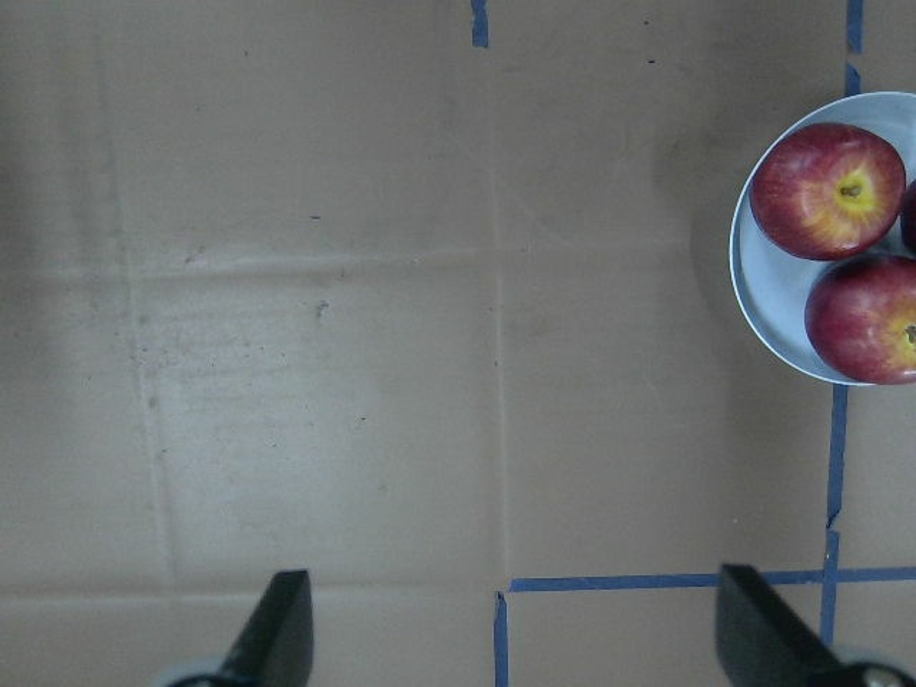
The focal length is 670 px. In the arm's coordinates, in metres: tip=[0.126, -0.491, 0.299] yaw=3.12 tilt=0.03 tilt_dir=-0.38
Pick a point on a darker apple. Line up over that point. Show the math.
Darker apple: pixel (827, 186)
Spot straight below the gripper: (493, 388)
Gap right in the picture ≈ 0.183 m
Gap up in the picture ≈ 0.121 m
Picture right, in the arm's axes = (cos(yaw), sin(yaw)) = (cos(3.12), sin(3.12)) = (-1.000, 0.022)
Picture up, in the arm's axes = (-sin(yaw), cos(yaw)) = (-0.022, -1.000)
Move = gap right × picture right + gap up × picture up = 0.183 × (-1.000, 0.022) + 0.121 × (-0.022, -1.000) = (-0.186, -0.117) m
New position = tip + move = (0.126, -0.491) + (-0.186, -0.117) = (-0.060, -0.608) m
Distance to move = √((-0.186)² + (-0.117)²) = 0.220 m
Lined up to begin with (within 0.02 m)? 0.220 ≥ 0.02, so no
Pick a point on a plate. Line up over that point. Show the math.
Plate: pixel (770, 279)
Spot straight below the gripper: (493, 388)
Gap right in the picture ≈ 0.181 m
Gap up in the picture ≈ 0.070 m
Picture right, in the arm's axes = (cos(yaw), sin(yaw)) = (cos(3.12), sin(3.12)) = (-1.000, 0.022)
Picture up, in the arm's axes = (-sin(yaw), cos(yaw)) = (-0.022, -1.000)
Move = gap right × picture right + gap up × picture up = 0.181 × (-1.000, 0.022) + 0.070 × (-0.022, -1.000) = (-0.183, -0.066) m
New position = tip + move = (0.126, -0.491) + (-0.183, -0.066) = (-0.057, -0.557) m
Distance to move = √((-0.183)² + (-0.066)²) = 0.195 m
Lined up to begin with (within 0.02 m)? 0.195 ≥ 0.02, so no
